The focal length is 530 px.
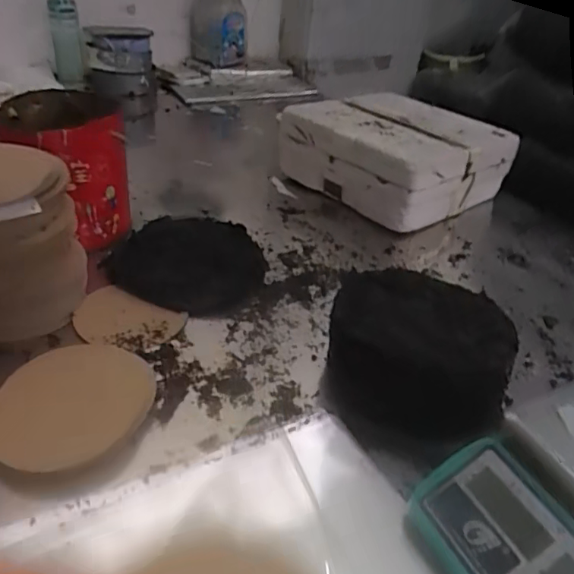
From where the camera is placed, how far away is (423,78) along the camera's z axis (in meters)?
1.76

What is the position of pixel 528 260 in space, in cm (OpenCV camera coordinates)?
(39.3, -4.3, 86.4)

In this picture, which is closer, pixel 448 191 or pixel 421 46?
pixel 448 191

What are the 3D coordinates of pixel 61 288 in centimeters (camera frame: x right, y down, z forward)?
(-26.1, 0.1, 61.7)

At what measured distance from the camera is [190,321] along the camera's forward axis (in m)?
0.68

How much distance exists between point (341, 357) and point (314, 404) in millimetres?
60

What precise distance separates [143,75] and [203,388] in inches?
38.72

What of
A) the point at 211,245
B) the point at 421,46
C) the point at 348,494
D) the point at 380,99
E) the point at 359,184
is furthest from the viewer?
the point at 421,46

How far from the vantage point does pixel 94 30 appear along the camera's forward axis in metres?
1.23

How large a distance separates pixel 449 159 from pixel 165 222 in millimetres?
463

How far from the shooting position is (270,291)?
741mm

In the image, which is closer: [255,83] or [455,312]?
[455,312]

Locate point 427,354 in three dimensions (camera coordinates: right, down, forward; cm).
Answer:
(13.7, 6.7, 52.2)

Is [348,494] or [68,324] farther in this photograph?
[68,324]

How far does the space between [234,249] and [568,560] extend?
55.9 cm

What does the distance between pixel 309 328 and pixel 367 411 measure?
0.16m

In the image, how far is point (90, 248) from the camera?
747 mm

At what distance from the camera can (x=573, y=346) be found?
2.272ft

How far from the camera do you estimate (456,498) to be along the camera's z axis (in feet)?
1.46

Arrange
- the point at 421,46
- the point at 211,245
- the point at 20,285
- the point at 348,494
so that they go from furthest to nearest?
the point at 421,46
the point at 211,245
the point at 20,285
the point at 348,494

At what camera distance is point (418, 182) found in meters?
0.81

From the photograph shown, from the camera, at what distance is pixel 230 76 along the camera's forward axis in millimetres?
1502

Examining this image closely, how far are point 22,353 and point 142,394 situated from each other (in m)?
0.17
